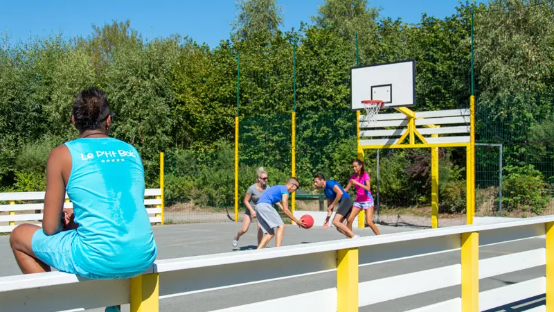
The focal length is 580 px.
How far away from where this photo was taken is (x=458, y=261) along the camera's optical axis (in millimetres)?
9430

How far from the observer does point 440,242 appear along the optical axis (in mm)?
4328

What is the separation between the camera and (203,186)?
19.7 metres

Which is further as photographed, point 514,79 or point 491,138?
point 514,79

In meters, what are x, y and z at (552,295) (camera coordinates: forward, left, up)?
(5.54, -2.63, -1.33)

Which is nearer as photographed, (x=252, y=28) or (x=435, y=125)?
(x=435, y=125)

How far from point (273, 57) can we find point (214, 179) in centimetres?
512

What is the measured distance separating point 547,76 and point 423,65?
5727mm

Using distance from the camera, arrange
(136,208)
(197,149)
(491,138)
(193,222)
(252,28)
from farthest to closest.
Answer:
(252,28) > (197,149) > (193,222) > (491,138) > (136,208)

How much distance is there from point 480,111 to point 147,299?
49.6 ft

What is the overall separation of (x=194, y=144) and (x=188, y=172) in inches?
397

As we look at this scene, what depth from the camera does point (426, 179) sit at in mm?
19328

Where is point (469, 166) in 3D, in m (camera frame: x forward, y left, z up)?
(15.54, -5.18, -0.29)

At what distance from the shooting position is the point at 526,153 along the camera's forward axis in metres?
15.5

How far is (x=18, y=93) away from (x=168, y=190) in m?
16.7

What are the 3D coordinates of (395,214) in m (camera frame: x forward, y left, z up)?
(19.09, -3.92, -1.93)

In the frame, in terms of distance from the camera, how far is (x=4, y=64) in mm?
32625

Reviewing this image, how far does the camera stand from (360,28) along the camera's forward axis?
139 ft

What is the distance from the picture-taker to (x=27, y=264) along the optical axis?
9.43ft

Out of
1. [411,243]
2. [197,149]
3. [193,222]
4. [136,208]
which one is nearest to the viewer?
[136,208]

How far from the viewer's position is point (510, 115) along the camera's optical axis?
52.0 feet

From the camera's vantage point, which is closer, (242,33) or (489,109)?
(489,109)

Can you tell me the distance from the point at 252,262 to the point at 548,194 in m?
14.1
